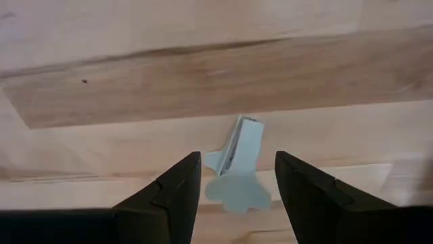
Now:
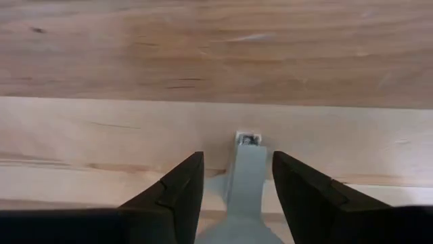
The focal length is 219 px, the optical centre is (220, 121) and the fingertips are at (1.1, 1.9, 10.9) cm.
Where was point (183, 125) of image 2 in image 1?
[188, 135]
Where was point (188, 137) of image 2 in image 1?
[192, 144]
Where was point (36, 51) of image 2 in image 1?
[82, 94]
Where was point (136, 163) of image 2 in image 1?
[151, 169]
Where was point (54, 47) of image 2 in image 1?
[94, 91]
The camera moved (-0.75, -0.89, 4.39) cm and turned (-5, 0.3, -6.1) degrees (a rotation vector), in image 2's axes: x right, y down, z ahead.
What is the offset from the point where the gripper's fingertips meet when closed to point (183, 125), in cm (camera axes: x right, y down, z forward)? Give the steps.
Match in image 1: (188, 135)
Lens distortion: small
Corrected for the turn = (188, 135) rotated by (5, -0.3, 6.1) degrees = (187, 112)
Shift in y = 112 - 125 = -13 px
Pixels from centre = 112 - 121 = -9 px
Depth = (focal length * move down - pixels from centre * move ahead) / shift = (219 * (-0.89) - (-9) * 4.39) / (-13) = (-194.91 - (-39.51)) / (-13) = -155.4 / (-13) = 12.0 cm
Right of the camera = (x - centre x) * depth / focal length = (183 - 220) * 12.0 / 219 = -2.0 cm
Down from the camera = (y - centre y) * depth / focal length = (125 - 121) * 12.0 / 219 = 0.2 cm
Offset = (right, down, depth) - fingertips = (-2.0, 0.2, 12.0) - (1.1, 1.9, 10.9) = (-3.1, -1.7, 1.1) cm
Between the fingers? no
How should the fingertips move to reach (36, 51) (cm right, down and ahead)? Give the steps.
Match in image 1: (82, 94)
Lens distortion: small
Corrected for the turn = (82, 94) rotated by (5, -0.3, 6.1) degrees = (83, 59)
Shift in x = 83 - 36 = 47 px
Pixels from centre = 83 - 220 = -137 px
Depth = (focal length * move right - pixels from centre * move ahead) / shift = (219 * (-0.75) - (-137) * 4.39) / 47 = (-164.25 - (-601.43)) / 47 = 437.18 / 47 = 9.3 cm
Right of the camera: about -7.9 cm
Down from the camera: about -3.1 cm
Offset = (right, down, depth) - fingertips = (-7.9, -3.1, 9.3) - (1.1, 1.9, 10.9) = (-9.0, -5.0, -1.6) cm
Between the fingers? no
